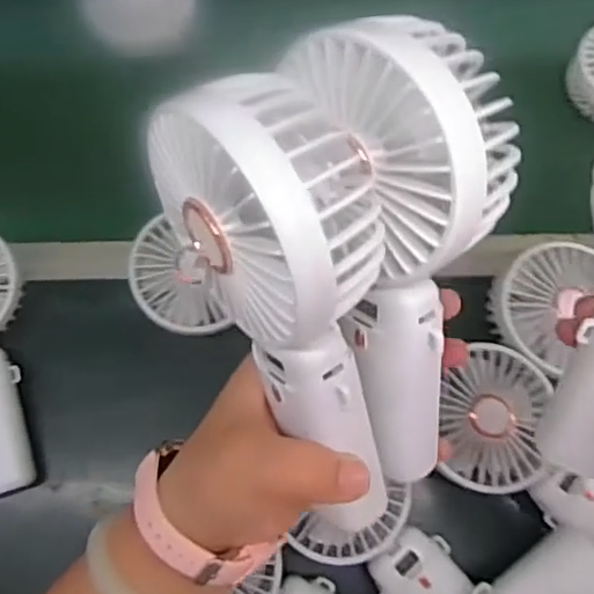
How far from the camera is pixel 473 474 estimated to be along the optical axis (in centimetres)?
44.7

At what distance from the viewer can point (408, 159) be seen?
22.9cm

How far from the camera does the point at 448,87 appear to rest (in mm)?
203

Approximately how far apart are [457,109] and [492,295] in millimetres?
306

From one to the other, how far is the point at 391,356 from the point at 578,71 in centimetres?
38.3

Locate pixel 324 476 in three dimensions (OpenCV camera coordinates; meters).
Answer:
(0.009, 0.063, 0.262)

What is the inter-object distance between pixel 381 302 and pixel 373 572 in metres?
0.242

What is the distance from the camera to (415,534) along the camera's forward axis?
0.448 m

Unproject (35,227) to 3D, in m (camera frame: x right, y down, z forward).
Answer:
(-0.392, -0.106, 0.998)

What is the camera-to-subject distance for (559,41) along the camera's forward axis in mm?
588

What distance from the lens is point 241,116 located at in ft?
0.639

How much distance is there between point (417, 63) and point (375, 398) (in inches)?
5.18

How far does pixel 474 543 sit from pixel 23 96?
827mm

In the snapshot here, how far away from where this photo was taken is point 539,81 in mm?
582

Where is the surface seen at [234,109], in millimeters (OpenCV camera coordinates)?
(-19, -55, 197)

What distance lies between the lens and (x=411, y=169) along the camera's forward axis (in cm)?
22.9

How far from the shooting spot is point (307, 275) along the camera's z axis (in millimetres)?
199

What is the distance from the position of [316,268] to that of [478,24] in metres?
0.494
